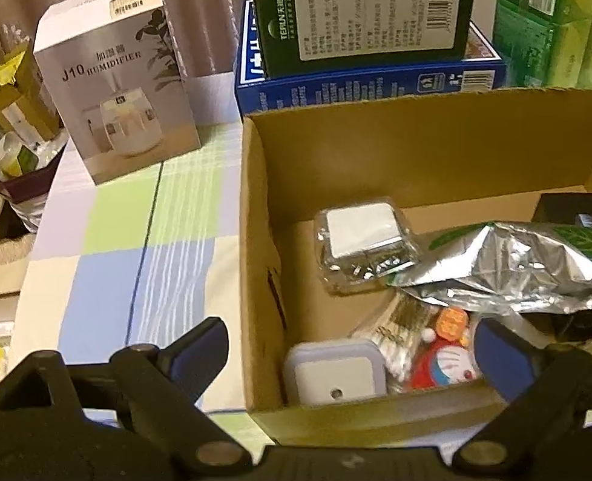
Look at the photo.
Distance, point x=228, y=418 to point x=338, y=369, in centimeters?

9.9cm

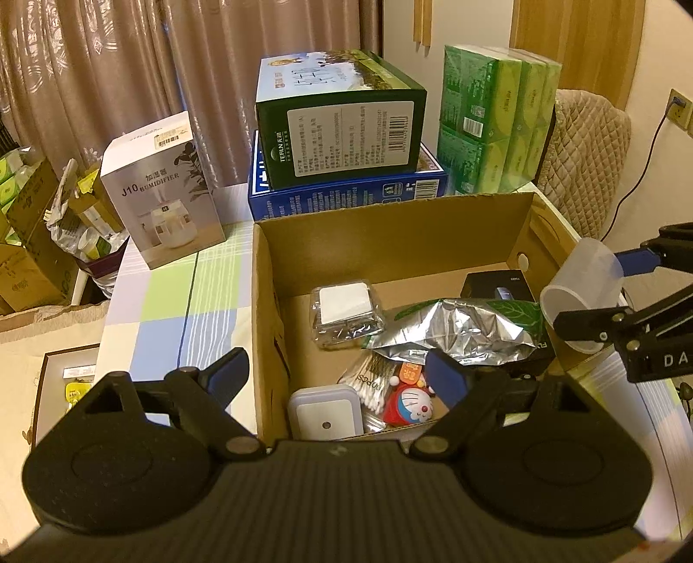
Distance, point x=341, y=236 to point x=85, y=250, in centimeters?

85.5cm

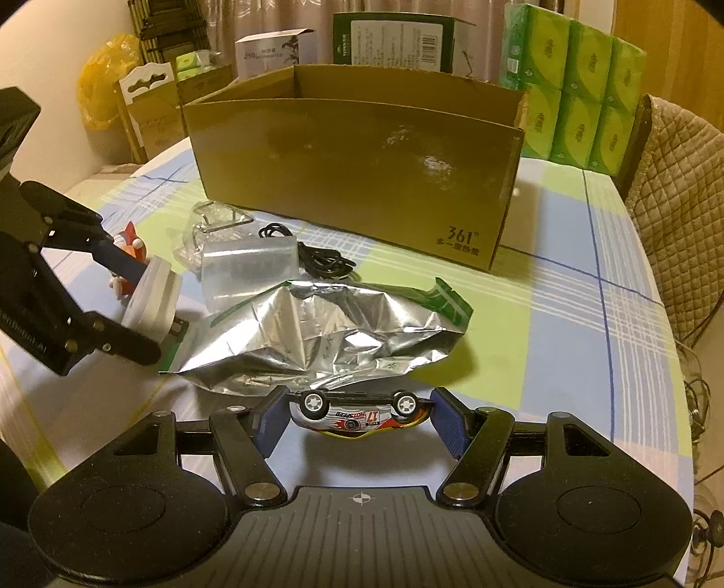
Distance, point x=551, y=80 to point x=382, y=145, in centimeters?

37.7cm

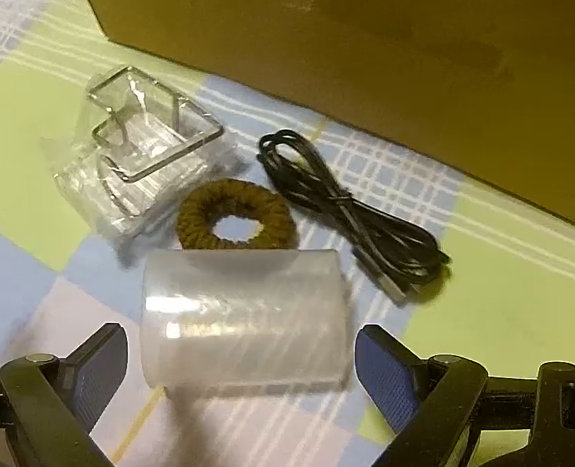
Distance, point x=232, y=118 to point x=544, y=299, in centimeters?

17.4cm

